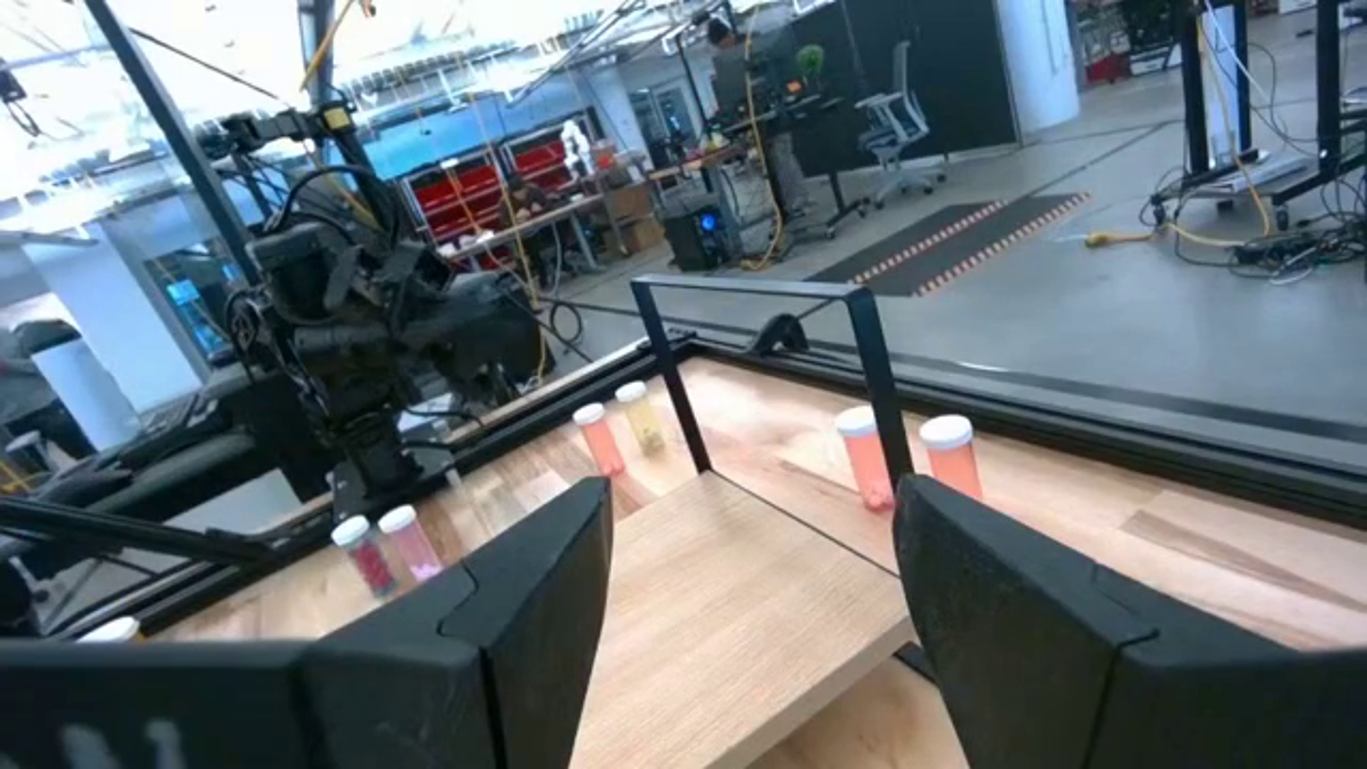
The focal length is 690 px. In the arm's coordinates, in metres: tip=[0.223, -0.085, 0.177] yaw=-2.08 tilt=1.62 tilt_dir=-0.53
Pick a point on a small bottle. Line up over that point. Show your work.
Small bottle: at (947, 434)
Going straight down, the gripper lands: below the picture
Error right in the picture ≈ 0.084 m
Error up in the picture ≈ 0.213 m
Picture right, in the arm's axes = (cos(yaw), sin(yaw)) = (cos(-2.08), sin(-2.08)) = (-0.487, -0.873)
Picture up, in the arm's axes = (-sin(yaw), cos(yaw)) = (0.873, -0.487)
Move = error right × picture right + error up × picture up = 0.084 × (-0.487, -0.873) + 0.213 × (0.873, -0.487) = (0.145, -0.177) m
Target = tip + move = (0.223, -0.085) + (0.145, -0.177) = (0.368, -0.262) m
Distance to move = √(0.145² + (-0.177)²) = 0.229 m
Already lined up (within 0.02 m)? 0.229 ≥ 0.02, so no
